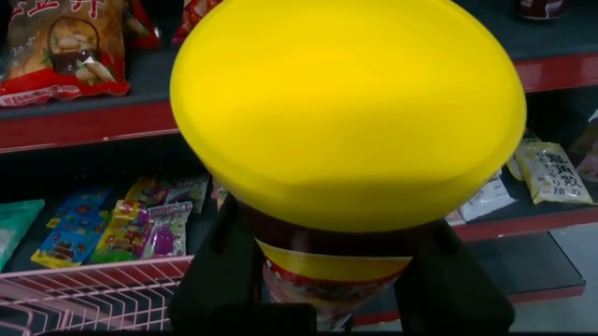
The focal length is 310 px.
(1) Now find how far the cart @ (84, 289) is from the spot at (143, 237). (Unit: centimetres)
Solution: 21.3 centimetres
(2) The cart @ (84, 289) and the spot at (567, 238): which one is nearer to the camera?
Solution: the cart @ (84, 289)
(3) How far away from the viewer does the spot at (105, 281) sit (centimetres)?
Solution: 49.0 centimetres
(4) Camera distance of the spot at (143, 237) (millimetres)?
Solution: 721 millimetres
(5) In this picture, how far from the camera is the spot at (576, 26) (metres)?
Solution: 0.432 metres
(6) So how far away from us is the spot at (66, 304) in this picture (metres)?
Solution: 0.558 metres
